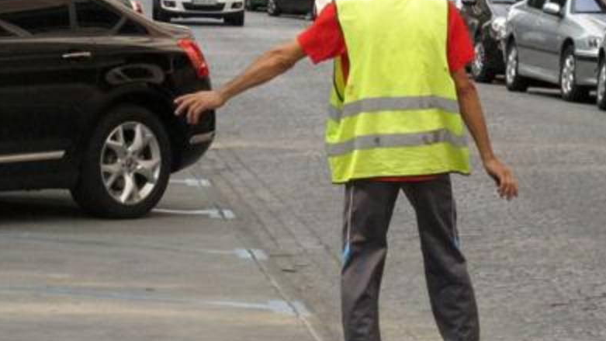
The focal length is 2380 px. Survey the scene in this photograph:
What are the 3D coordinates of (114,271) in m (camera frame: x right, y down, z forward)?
(-0.95, 0.51, 11.99)

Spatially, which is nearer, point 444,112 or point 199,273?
point 444,112

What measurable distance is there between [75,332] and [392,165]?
83.1 inches

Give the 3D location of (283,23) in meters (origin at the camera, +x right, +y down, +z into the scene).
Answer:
(-0.45, -3.37, 54.80)

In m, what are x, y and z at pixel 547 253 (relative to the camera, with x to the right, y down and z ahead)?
(1.32, 0.45, 12.91)

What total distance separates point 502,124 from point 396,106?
14525 millimetres

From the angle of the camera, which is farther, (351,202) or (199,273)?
(199,273)

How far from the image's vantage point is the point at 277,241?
13604 millimetres

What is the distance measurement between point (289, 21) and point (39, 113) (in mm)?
43507

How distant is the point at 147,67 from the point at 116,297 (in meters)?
3.51

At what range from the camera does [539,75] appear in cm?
2917

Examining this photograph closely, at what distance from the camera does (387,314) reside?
35.7 ft

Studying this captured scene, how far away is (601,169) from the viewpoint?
17.8m

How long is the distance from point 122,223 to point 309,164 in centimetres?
442

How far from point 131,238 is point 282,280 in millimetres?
1788

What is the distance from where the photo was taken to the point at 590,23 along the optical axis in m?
27.7

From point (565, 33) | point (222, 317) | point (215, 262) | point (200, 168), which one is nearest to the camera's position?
point (222, 317)

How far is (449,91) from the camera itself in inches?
337

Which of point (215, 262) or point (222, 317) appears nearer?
point (222, 317)

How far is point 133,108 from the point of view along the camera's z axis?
14.3 meters

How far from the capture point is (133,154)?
14.3 m

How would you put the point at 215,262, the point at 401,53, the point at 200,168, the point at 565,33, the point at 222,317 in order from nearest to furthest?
1. the point at 401,53
2. the point at 222,317
3. the point at 215,262
4. the point at 200,168
5. the point at 565,33

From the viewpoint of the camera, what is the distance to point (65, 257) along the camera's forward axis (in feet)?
41.1
